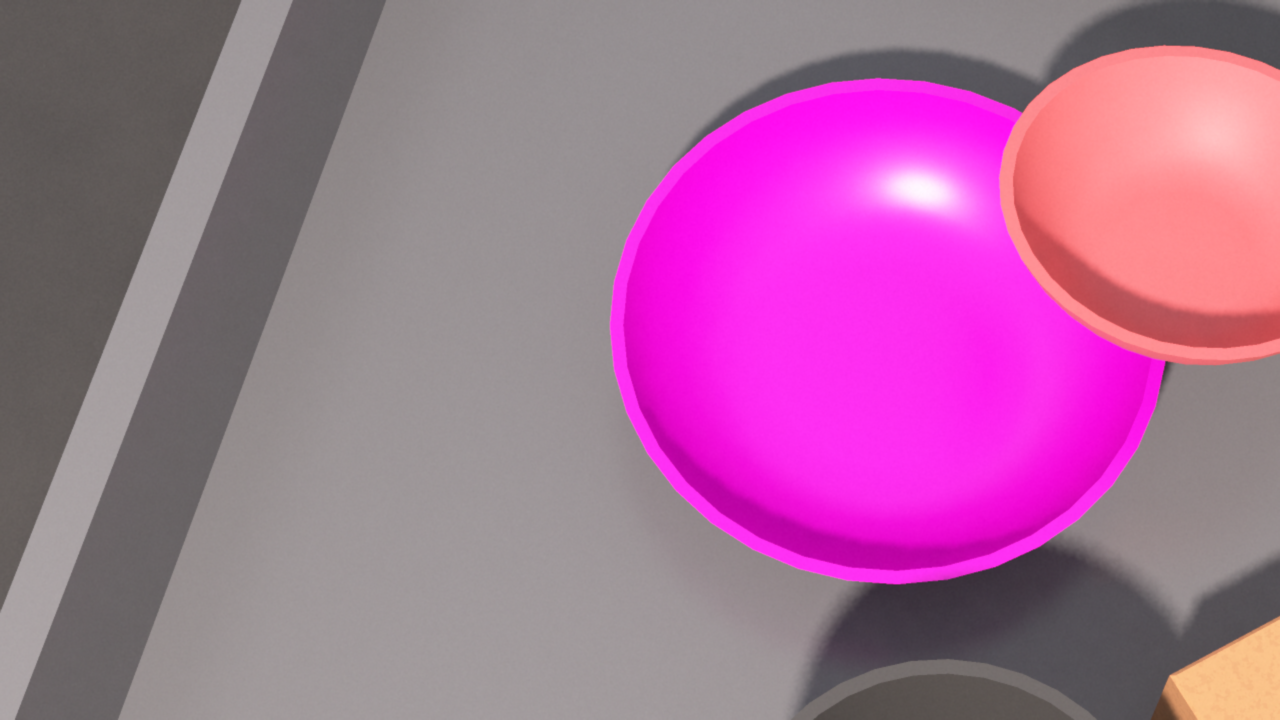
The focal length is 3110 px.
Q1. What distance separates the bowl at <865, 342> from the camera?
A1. 28.5 in

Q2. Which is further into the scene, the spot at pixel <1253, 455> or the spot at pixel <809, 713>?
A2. The spot at pixel <1253, 455>

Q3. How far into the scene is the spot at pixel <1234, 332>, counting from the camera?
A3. 27.0 in

